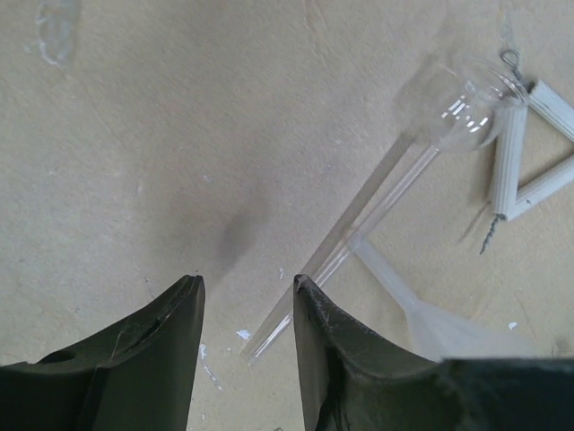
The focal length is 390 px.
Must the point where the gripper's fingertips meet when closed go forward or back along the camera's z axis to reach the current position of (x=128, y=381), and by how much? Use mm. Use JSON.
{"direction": "back", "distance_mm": 83}

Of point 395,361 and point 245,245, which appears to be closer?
point 395,361

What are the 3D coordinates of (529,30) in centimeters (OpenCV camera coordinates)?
(11.2, -8.5, 18.2)

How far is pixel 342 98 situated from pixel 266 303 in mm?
103

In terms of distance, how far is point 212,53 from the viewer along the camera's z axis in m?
0.150

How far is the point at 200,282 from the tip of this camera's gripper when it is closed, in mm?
19

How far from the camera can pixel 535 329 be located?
0.801 ft

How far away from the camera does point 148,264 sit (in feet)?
0.554

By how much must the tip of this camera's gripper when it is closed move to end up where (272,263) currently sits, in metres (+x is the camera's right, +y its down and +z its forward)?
(0.008, -0.003, 0.037)

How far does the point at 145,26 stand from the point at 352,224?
0.122 meters

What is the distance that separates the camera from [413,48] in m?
0.171

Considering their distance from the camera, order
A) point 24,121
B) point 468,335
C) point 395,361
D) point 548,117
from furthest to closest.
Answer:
1. point 468,335
2. point 548,117
3. point 24,121
4. point 395,361

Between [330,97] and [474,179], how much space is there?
8.9cm

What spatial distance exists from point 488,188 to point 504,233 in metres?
0.031

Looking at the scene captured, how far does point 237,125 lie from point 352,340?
107mm

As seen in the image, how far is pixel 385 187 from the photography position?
0.188m

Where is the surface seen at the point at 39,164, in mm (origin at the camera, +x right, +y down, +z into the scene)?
(-97, -20, 146)

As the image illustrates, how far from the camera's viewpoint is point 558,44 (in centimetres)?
18.8

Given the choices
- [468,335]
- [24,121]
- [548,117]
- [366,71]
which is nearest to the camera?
[24,121]

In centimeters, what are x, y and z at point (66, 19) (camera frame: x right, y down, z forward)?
(-7.9, -7.1, 13.4)

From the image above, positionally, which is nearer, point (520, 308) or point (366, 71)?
point (366, 71)

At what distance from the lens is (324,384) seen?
0.078m

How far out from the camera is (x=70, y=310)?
16.6 centimetres

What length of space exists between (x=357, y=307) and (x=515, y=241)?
0.317 ft

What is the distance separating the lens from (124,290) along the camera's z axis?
16.9cm

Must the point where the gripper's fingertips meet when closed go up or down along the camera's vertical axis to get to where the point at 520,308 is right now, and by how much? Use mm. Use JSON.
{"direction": "down", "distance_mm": 29}
